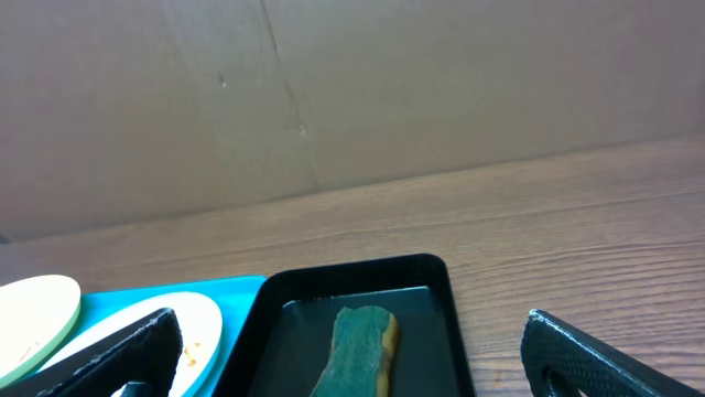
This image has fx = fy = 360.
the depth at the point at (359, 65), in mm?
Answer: Depth: 545 mm.
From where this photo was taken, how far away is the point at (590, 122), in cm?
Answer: That's 55.4 cm.
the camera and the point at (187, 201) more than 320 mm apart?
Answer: yes
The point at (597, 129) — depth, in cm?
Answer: Estimated at 55.7 cm.
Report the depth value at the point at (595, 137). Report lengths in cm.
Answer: I'd say 56.3 cm.
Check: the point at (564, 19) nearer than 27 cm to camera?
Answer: no
